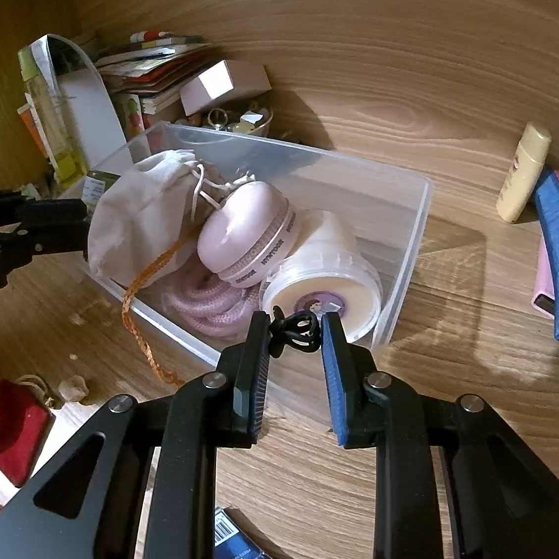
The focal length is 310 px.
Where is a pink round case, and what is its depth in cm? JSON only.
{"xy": [247, 235], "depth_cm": 15.4}
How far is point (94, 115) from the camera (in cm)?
27.5
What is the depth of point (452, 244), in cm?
24.2
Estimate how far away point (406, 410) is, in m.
0.062
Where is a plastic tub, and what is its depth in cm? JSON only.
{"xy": [322, 294], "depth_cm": 15.7}
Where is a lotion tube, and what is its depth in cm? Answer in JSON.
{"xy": [523, 175], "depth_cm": 21.3}
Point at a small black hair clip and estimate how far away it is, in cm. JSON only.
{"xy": [294, 330], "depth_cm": 11.8}
